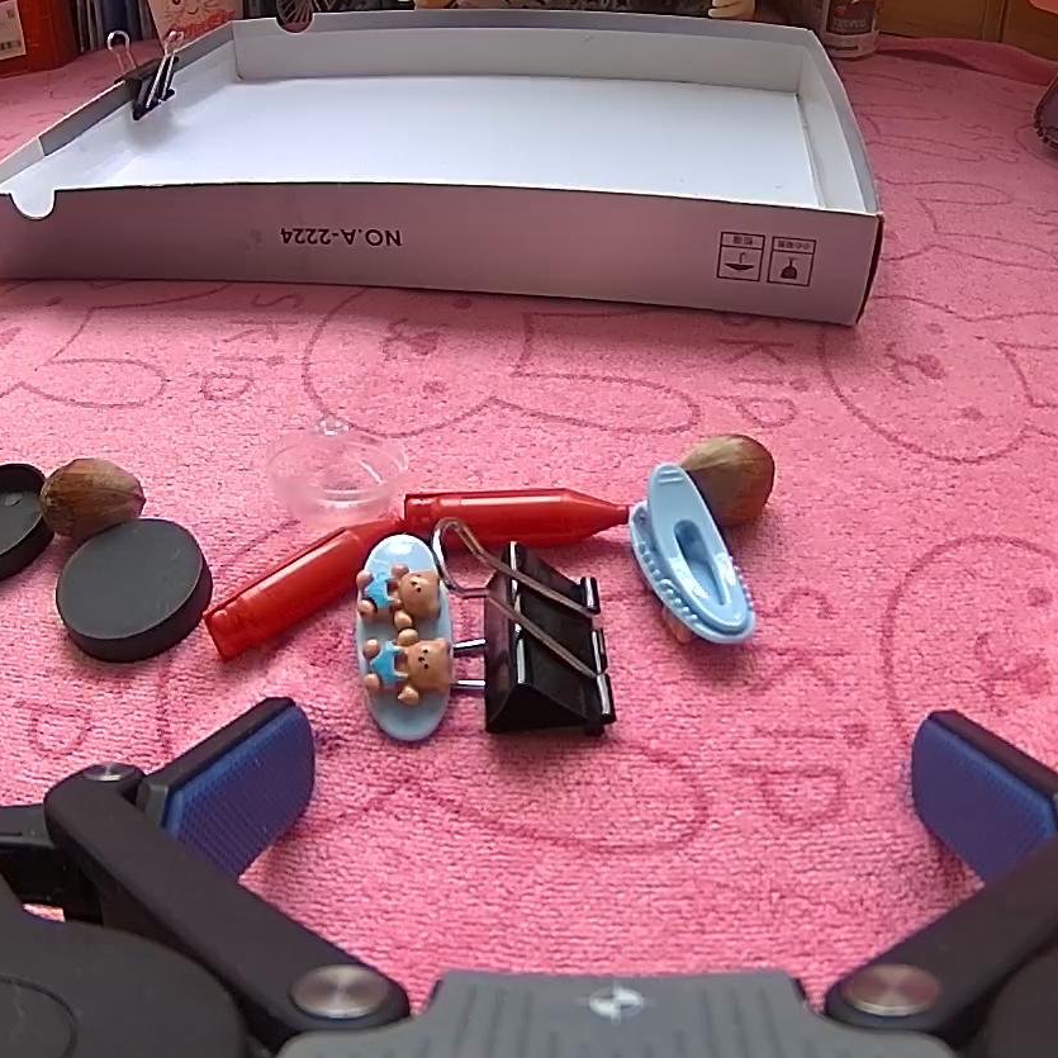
What's the depth of the white box at pixel <613, 157> in this frame? Roughly is fine. Tell me briefly. I'd estimate 35 cm.
Does the width of the blue hair clip at pixel <683, 558> exceed 3 cm? Nope.
What's the depth of the blue hair clip at pixel <683, 558> in this frame? Roughly is fine. Tell me briefly. Looks like 19 cm.
